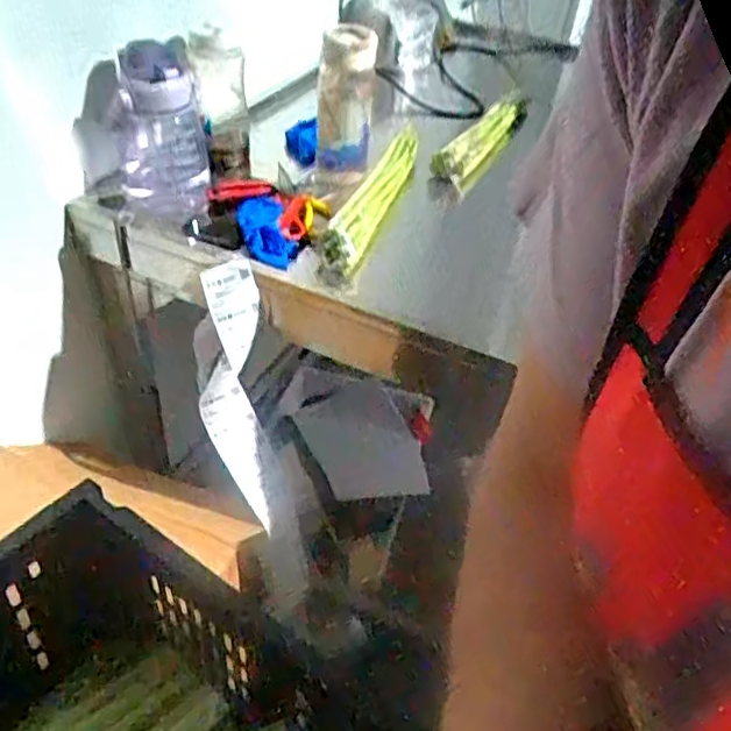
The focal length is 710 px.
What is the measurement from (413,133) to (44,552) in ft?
2.657

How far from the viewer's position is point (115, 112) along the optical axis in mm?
818

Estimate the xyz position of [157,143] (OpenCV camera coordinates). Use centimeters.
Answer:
(-25.8, -27.6, 88.7)

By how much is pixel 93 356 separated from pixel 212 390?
0.339 metres

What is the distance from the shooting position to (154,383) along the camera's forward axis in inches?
48.88

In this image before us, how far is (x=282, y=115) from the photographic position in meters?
1.234

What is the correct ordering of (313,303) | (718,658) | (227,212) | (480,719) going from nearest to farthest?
(718,658) → (480,719) → (313,303) → (227,212)

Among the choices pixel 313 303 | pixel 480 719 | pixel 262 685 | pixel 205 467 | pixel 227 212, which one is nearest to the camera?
pixel 480 719

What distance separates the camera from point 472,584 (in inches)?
16.92

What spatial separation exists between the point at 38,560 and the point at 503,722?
35.2cm

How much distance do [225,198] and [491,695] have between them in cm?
73.4

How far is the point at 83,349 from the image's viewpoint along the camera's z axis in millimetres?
1076

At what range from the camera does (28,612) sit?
0.538 meters

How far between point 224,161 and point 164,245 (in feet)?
0.854

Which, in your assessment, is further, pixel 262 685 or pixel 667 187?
pixel 262 685

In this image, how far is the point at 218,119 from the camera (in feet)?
3.289

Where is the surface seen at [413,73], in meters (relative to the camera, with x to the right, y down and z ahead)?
(0.093, -0.563, 1.378)

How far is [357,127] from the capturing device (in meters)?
1.013

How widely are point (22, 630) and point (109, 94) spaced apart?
59.7 centimetres

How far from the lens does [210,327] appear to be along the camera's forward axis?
0.879 metres

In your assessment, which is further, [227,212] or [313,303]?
[227,212]

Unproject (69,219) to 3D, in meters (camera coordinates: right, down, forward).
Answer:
(-0.381, -0.188, 0.917)

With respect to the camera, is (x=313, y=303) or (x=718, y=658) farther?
(x=313, y=303)
